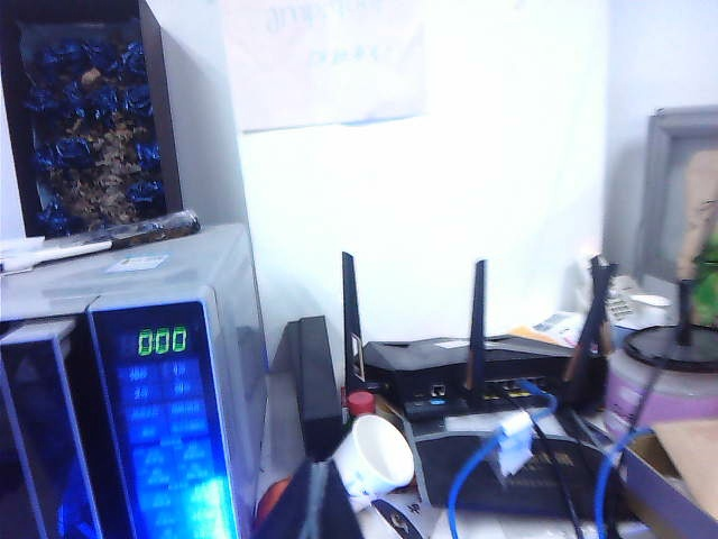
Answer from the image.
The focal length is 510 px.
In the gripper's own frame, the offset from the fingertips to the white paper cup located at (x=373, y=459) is 1.1 cm right, 33.1 cm down and 26.0 cm forward.
